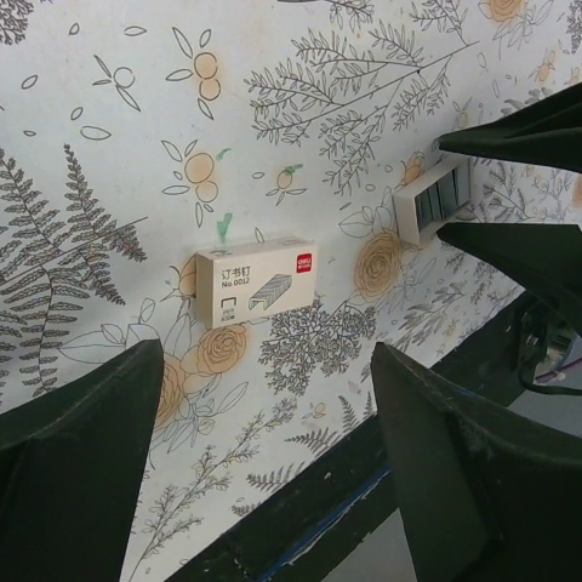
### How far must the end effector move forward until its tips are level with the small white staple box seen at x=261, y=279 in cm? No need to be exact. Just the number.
5

